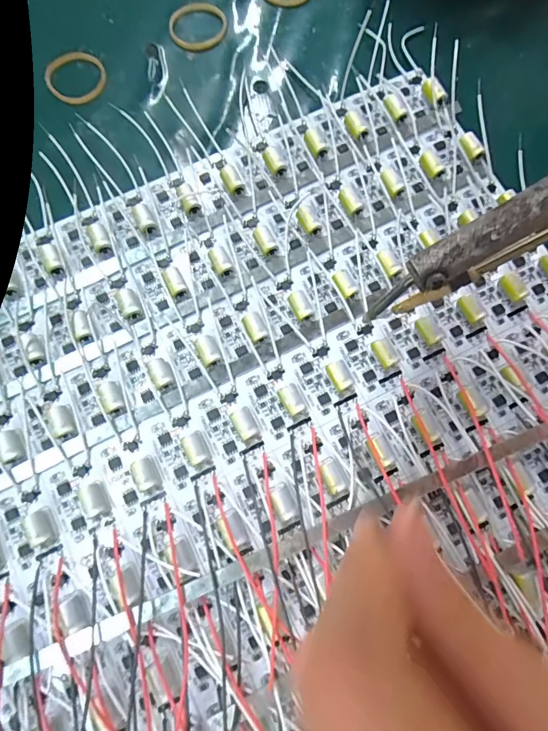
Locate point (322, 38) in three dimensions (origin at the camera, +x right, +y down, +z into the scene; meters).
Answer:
(0.027, -0.178, 0.215)

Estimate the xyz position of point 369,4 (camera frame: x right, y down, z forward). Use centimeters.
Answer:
(5.4, -20.2, 22.1)

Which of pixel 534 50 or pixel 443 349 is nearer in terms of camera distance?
pixel 443 349

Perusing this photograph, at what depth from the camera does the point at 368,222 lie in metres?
0.187

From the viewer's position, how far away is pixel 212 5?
21.8 centimetres

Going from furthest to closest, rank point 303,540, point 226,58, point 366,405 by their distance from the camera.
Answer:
point 226,58, point 366,405, point 303,540

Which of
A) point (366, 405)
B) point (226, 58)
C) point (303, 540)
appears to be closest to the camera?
point (303, 540)

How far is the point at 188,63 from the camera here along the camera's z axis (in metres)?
0.212

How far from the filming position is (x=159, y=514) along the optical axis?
0.533ft

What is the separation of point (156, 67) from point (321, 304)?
0.159 meters

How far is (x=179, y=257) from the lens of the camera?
0.185 metres

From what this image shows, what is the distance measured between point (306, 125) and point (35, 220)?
0.460ft

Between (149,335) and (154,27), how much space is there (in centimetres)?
17.8

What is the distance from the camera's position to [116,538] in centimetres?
16.1

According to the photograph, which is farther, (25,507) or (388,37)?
(388,37)

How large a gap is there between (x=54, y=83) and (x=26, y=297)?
0.122 m

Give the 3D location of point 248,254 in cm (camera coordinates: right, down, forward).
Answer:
(-1.2, -5.2, 18.5)

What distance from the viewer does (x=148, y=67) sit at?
21.1cm

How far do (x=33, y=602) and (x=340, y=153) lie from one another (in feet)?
0.780

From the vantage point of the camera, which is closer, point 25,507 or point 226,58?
point 25,507

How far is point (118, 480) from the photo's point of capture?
0.165m

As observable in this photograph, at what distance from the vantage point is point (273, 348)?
0.174m

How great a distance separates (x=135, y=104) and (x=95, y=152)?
3.8 centimetres
